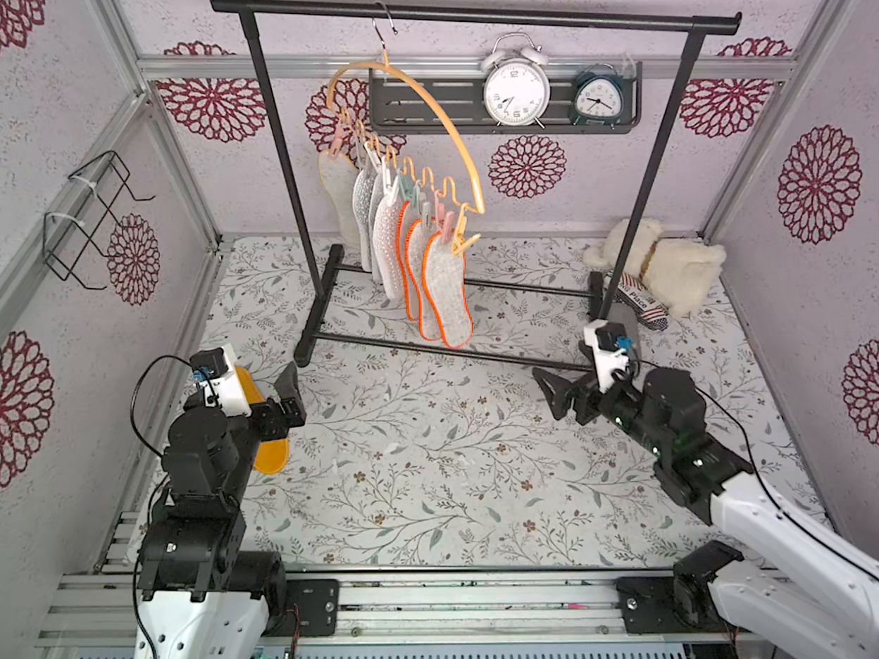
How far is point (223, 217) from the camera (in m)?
1.24
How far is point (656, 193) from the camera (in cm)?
77.5
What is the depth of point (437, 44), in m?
0.93
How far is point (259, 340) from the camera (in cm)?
105.3
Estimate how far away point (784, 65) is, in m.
0.95
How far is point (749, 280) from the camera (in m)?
1.13
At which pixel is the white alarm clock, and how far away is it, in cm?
(515, 92), 88.7 cm
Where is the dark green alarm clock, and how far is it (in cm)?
(599, 98), 91.7 cm
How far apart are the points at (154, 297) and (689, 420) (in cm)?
96.9
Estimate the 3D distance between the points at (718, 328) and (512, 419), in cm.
48.5
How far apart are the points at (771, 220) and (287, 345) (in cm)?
101.4
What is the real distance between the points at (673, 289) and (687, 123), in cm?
33.9
